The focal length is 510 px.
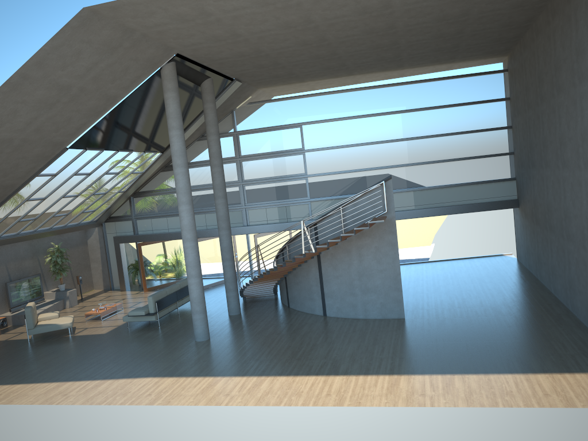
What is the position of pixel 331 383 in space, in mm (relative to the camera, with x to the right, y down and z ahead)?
(682, 2997, 9376)

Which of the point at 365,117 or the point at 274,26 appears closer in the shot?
the point at 274,26

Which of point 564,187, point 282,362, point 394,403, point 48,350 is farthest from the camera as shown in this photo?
point 48,350

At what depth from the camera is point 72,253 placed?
20.9 metres

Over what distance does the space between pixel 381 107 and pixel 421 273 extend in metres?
6.01

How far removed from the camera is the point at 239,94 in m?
17.5

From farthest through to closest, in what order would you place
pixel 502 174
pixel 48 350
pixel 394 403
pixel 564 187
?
pixel 502 174, pixel 48 350, pixel 564 187, pixel 394 403

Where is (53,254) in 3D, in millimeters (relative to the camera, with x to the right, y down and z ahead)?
(-8917, 1244, 18851)

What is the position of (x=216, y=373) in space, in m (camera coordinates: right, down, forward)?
(-1.61, 3.16, 10.51)

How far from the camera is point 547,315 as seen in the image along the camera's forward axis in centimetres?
1188

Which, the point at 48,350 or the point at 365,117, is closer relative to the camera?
the point at 48,350

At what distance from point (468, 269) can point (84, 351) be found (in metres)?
12.5

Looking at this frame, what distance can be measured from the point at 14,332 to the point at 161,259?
6.13 meters

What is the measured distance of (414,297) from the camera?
14.9 m

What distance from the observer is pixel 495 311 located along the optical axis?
41.4ft

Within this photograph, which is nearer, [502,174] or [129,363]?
[129,363]

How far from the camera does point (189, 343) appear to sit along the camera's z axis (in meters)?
12.8

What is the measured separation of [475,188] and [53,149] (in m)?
13.4

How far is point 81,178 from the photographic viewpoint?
15627 millimetres

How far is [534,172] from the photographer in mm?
14671

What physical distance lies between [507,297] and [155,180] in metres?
13.3

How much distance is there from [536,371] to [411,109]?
10940 millimetres

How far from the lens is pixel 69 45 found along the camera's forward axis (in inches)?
373
